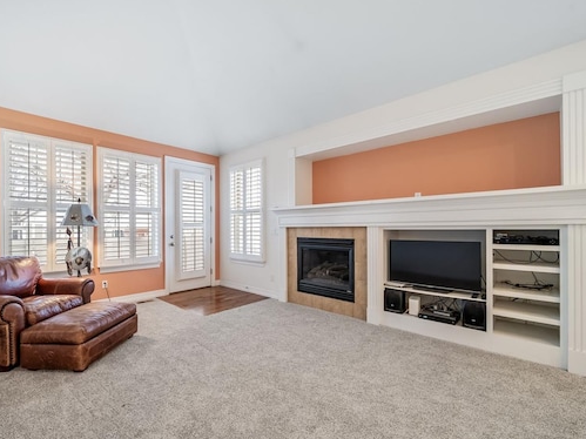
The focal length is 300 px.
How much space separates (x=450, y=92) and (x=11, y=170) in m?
5.26

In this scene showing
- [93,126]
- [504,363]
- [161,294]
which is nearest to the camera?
[504,363]

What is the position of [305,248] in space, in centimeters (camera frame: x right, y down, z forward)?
(17, 43, 450)

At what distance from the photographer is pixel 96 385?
82.4 inches

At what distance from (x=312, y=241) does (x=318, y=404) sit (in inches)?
101

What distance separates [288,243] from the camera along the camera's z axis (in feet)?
15.4

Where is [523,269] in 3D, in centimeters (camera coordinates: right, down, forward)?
(201, 44, 280)

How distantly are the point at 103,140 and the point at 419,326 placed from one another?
497cm

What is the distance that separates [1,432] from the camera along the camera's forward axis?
1.57 metres

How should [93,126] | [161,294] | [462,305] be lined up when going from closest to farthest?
[462,305]
[93,126]
[161,294]

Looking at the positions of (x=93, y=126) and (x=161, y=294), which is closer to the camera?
(x=93, y=126)

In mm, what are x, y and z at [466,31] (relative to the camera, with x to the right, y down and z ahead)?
(1544, -1697, 2790)

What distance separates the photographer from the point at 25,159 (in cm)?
352

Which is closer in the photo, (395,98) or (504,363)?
(504,363)

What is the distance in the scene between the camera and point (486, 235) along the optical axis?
304 cm

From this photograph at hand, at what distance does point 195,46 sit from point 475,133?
11.3ft

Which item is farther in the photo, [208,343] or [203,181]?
[203,181]

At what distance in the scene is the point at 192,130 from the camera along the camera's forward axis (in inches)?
193

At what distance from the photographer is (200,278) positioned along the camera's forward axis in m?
5.56

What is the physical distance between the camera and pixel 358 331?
341 cm

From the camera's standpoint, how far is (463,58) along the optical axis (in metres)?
3.02

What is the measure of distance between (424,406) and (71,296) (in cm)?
333

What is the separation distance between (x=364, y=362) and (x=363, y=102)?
296 centimetres
